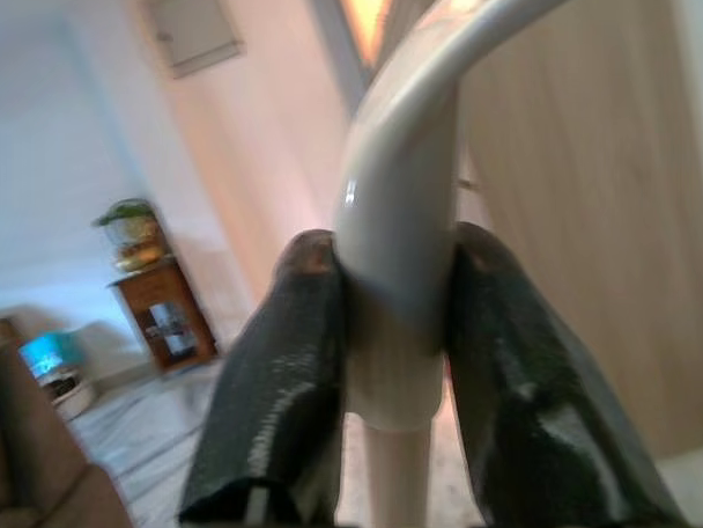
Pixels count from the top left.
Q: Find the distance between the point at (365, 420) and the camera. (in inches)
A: 4.1 inches
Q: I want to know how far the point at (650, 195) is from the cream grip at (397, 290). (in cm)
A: 100.2 centimeters
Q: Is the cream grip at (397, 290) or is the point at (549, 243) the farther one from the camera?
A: the point at (549, 243)
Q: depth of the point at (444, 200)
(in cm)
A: 7.2 centimeters
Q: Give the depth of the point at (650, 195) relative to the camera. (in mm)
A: 892 millimeters
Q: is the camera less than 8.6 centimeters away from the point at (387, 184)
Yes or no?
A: yes
